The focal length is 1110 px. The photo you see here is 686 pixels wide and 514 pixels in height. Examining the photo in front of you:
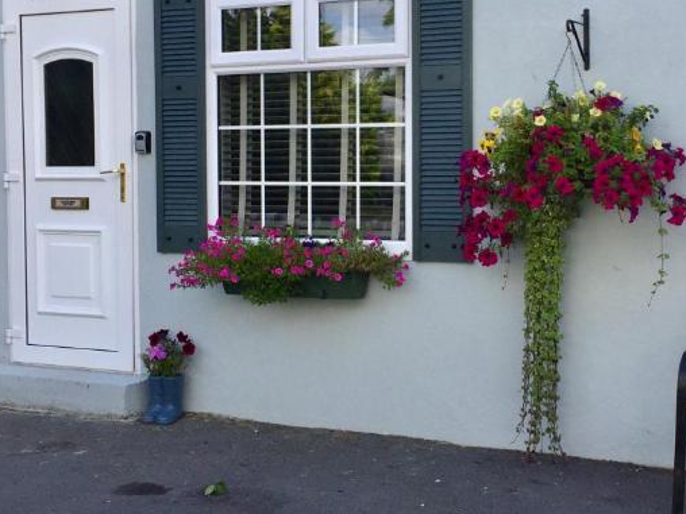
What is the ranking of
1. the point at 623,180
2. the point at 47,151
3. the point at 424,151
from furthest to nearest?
the point at 47,151
the point at 424,151
the point at 623,180

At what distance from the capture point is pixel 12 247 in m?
6.49

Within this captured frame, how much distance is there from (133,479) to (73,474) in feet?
0.98

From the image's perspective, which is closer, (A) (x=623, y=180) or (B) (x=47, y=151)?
(A) (x=623, y=180)

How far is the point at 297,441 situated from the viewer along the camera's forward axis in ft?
18.1

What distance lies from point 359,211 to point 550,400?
1367mm

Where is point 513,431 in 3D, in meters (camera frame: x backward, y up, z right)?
(-5.19, -0.81, 0.80)

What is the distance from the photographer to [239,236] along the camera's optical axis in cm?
562

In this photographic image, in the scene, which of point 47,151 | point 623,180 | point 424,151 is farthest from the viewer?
point 47,151

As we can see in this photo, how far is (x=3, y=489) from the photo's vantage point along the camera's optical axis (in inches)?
193

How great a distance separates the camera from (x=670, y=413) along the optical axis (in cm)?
484

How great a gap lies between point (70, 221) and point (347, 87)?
1846 mm

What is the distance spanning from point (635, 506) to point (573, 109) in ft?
5.50

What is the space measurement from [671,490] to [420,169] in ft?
6.09

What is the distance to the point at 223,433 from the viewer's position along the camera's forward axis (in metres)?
5.70

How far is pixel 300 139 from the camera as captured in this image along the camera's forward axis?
5.69m

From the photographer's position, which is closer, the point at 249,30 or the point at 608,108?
the point at 608,108

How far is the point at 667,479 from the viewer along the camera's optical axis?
476cm

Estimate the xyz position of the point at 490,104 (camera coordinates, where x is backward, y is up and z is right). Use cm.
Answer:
(-516, 72, 70)

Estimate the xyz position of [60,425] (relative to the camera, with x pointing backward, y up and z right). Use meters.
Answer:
(-5.92, -0.87, -1.47)

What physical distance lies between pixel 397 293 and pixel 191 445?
1249mm

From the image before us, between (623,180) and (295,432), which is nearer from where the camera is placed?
(623,180)

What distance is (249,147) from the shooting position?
19.2ft
